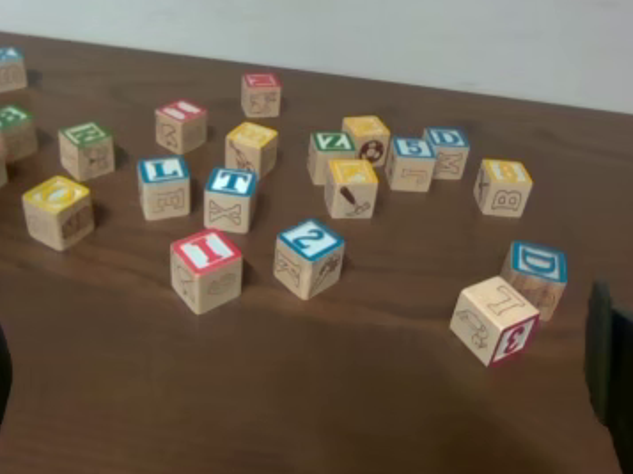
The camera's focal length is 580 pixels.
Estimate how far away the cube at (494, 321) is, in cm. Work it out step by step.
True span ≈ 4.5 cm
Edge pixels: (463, 290), (522, 349)
Span in pixels = sqrt((522 - 463)^2 + (349 - 290)^2) = 83 px
Depth = focal length * true span / span in pixels = 580 * 4.5 / 83 = 31.4 cm
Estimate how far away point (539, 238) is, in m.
0.406
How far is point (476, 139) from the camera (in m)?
0.525
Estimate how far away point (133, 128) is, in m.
0.487
